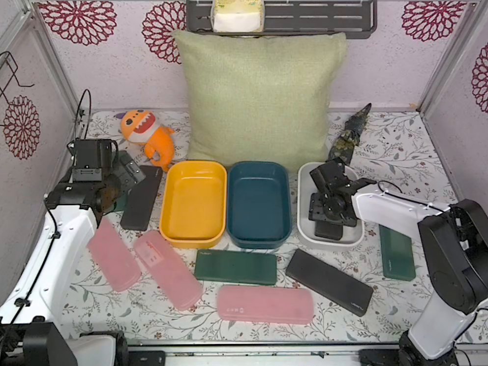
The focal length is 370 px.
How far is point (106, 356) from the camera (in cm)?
62.0
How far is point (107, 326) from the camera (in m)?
0.813
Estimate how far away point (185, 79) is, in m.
0.968
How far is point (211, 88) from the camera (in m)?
0.925
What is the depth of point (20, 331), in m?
0.413
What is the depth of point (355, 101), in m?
1.270
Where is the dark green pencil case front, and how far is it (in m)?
(252, 267), 0.892 m
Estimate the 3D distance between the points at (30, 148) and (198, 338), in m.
0.671
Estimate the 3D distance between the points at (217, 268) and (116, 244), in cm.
26.8
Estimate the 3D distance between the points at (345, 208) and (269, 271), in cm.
28.1
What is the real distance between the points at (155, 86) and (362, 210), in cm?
79.0
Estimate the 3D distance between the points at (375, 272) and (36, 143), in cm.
97.4
